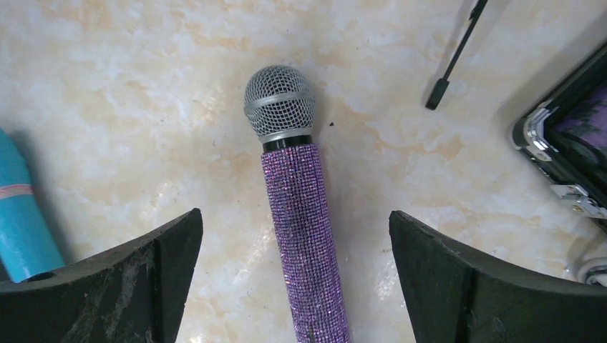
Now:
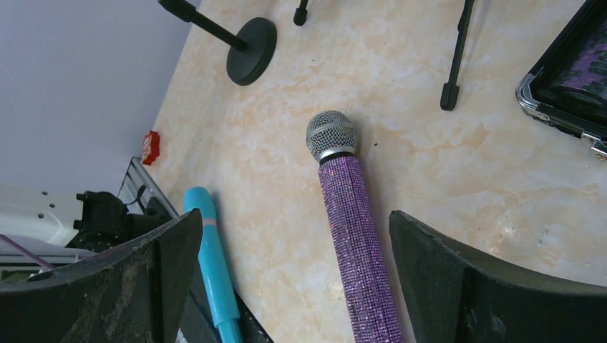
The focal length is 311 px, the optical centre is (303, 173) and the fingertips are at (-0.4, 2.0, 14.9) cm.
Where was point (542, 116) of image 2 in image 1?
[541, 155]
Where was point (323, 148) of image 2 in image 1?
[277, 127]
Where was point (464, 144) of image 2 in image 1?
[438, 152]
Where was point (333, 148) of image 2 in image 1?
[292, 129]
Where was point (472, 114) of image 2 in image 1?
[451, 120]
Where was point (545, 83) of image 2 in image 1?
[558, 125]
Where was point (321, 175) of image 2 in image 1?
[269, 161]
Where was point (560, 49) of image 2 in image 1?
[575, 92]
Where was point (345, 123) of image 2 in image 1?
[310, 93]
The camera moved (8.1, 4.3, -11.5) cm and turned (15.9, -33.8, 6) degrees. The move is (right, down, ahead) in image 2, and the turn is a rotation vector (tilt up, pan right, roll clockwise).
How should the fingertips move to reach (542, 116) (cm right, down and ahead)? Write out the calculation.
In image 1: (541, 155)
Lens distortion: small
Corrected for the turn = (541, 155) rotated by (-15.9, 33.8, -6) degrees = (1224, 202)
Shift in x = 1224 - 542 = 682 px
Pixels from centre = 1224 - 303 = 921 px
Depth = (focal length * move right - pixels from centre * move ahead) / shift = (311 * 8.1 - 921 * (-11.5)) / 682 = (2519.1 - (-10591.5)) / 682 = 13110.6 / 682 = 19.2 cm
Right of the camera ≈ 15.0 cm
Down from the camera ≈ -3.6 cm
From the fingertips = (right, down, depth) - fingertips = (15.0, -3.6, 19.2) - (-0.4, 2.0, 14.9) = (15.4, -5.6, 4.3) cm
Between the fingers? no
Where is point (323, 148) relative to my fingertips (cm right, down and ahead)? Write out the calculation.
In image 1: (277, 127)
Lens distortion: small
Corrected for the turn = (277, 127) rotated by (-15.9, 33.8, -6) degrees = (476, 209)
Shift in x = 476 - 323 = 153 px
Pixels from centre = 476 - 303 = 173 px
Depth = (focal length * move right - pixels from centre * move ahead) / shift = (311 * 8.1 - 173 * (-11.5)) / 153 = (2519.1 - (-1989.5)) / 153 = 4508.6 / 153 = 29.5 cm
Right of the camera = (x - centre x) * depth / focal length = (323 - 303) * 29.5 / 311 = 1.9 cm
Down from the camera = (y - centre y) * depth / focal length = (148 - 173) * 29.5 / 311 = -2.4 cm
From the fingertips = (right, down, depth) - fingertips = (1.9, -2.4, 29.5) - (-0.4, 2.0, 14.9) = (2.3, -4.4, 14.6) cm
Between the fingers? no
